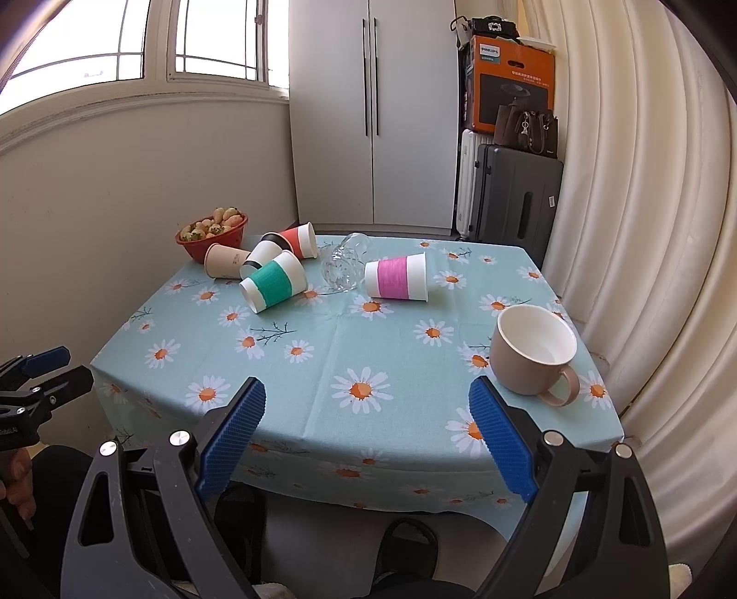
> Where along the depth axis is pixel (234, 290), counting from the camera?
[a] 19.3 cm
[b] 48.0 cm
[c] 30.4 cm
b
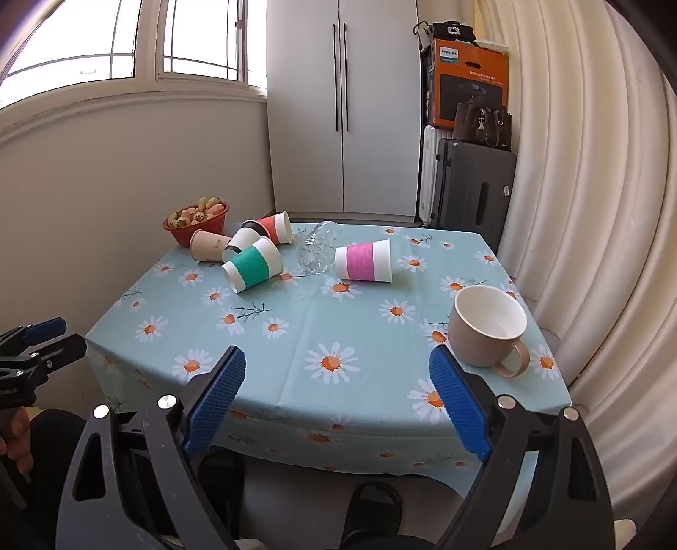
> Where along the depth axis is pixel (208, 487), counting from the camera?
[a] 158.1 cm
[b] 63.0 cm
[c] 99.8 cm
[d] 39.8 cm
d
